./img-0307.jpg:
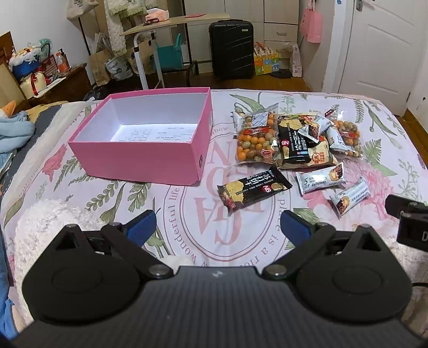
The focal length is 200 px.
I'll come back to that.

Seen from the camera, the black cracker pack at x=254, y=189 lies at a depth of 357 mm.
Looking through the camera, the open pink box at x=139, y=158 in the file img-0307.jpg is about 346 mm away.
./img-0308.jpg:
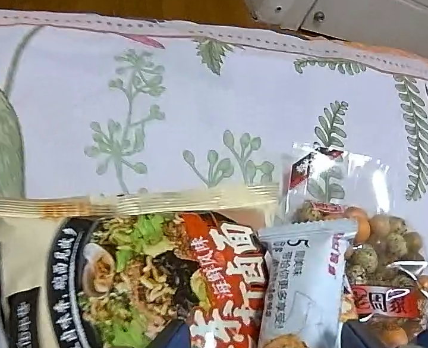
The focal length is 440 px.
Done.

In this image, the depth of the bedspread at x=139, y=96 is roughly 313 mm.
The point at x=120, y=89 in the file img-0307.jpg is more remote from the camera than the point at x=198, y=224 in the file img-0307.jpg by 1327 mm.
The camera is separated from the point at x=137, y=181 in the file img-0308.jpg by 269 mm.
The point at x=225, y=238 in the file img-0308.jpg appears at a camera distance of 210 mm.
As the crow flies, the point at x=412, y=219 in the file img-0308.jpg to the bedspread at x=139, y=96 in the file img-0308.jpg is 226 mm.
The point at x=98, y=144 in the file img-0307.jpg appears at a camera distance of 334 mm.
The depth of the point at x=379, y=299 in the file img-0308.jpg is 240 mm.
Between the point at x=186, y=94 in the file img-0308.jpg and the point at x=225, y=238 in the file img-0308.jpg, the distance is 151 mm.
